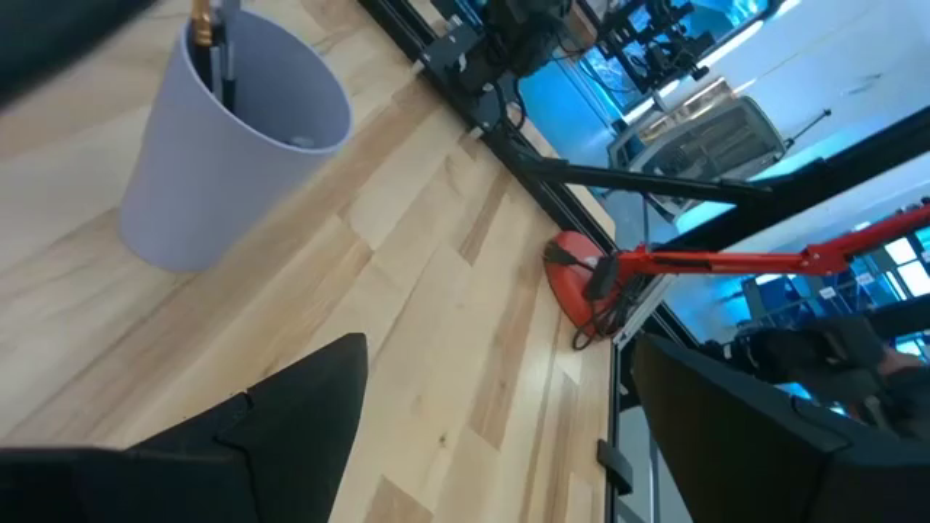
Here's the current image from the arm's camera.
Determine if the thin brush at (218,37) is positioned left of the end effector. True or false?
true
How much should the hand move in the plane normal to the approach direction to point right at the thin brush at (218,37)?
It's 4.6 in to the left and 3.1 in up.
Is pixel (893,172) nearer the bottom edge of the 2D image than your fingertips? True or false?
False.
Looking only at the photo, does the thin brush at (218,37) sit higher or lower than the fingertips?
The thin brush at (218,37) is higher in the photo.
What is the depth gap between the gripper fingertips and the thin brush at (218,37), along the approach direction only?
Something like 4.8 in.
